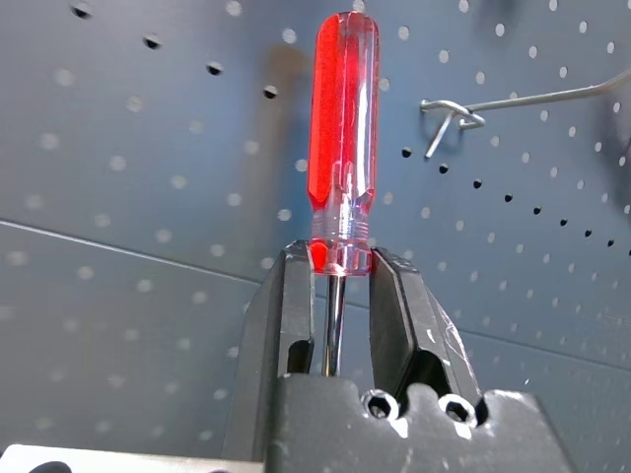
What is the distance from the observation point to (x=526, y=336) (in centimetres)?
25.6

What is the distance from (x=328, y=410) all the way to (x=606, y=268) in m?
0.273

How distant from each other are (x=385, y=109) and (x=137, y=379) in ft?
0.584

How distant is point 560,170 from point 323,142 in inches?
6.90

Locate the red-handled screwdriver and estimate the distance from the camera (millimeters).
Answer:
(342, 138), 145 millimeters

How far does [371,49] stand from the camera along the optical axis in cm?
14.7

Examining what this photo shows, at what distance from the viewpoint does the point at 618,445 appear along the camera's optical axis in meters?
0.309

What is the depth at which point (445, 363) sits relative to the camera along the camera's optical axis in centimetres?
11.3

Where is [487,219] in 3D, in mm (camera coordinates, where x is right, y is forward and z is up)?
(104, 227, 12)

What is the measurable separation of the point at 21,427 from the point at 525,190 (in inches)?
11.36

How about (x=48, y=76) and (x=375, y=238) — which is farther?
(x=375, y=238)

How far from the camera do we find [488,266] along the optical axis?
235 mm

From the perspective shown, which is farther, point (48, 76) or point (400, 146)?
point (400, 146)

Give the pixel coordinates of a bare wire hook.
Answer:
(462, 110)

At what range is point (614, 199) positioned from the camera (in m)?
0.257

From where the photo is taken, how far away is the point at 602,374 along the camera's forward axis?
0.285m

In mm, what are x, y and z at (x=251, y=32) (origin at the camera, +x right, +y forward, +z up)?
(-26, 167, 90)

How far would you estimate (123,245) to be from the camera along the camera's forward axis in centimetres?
16.9

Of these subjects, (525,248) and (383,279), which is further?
(525,248)
